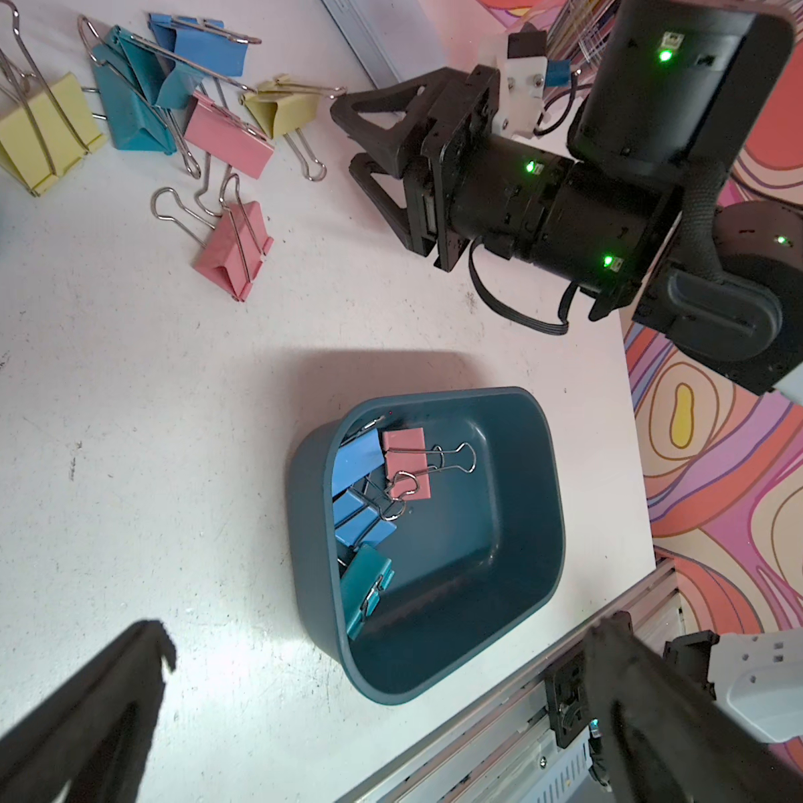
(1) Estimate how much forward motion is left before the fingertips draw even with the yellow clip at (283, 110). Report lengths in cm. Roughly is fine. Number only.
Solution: 30
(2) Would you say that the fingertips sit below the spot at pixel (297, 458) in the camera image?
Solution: yes
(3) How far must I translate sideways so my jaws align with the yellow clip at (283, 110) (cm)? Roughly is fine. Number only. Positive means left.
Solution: 6
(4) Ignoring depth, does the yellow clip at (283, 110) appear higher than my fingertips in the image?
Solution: yes
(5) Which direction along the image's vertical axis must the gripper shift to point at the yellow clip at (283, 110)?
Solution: up
